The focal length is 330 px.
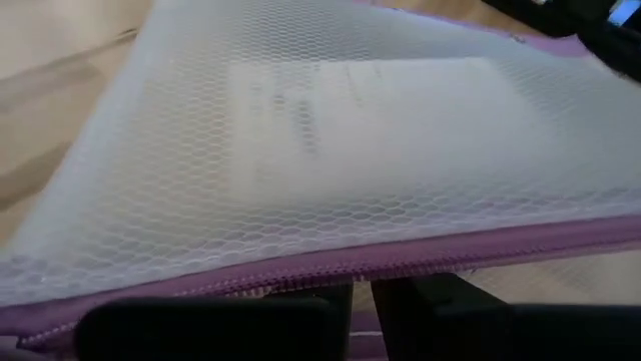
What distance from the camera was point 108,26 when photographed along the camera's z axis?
0.573 ft

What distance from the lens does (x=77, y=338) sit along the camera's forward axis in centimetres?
3.6

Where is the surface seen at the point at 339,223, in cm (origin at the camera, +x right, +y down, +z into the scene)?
(0.4, 1.1, 9.1)

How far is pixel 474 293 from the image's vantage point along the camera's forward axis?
0.063 m

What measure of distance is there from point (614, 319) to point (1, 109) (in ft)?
0.623

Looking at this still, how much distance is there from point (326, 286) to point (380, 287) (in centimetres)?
2.0

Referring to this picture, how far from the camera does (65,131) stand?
0.423 ft

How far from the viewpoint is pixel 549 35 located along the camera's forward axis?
13.15 inches

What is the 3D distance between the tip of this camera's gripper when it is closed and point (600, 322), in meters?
0.078

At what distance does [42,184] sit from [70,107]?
41 millimetres

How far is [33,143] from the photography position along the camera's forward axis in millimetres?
123

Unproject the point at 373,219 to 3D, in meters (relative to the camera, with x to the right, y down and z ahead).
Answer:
(0.014, 0.010, 0.094)

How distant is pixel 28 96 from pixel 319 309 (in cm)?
16.7

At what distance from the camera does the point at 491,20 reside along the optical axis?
1.103 feet

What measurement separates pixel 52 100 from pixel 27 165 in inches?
1.41

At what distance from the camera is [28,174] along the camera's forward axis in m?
0.115

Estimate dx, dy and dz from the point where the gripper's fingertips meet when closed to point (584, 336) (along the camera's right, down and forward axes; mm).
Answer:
(18, -3, -75)

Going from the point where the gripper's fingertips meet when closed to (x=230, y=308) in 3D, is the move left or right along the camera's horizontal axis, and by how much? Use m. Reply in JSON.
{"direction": "left", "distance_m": 0.020}

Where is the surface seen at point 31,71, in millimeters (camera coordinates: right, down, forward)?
(-131, -50, 144)

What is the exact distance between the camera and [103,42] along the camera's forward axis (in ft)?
0.545
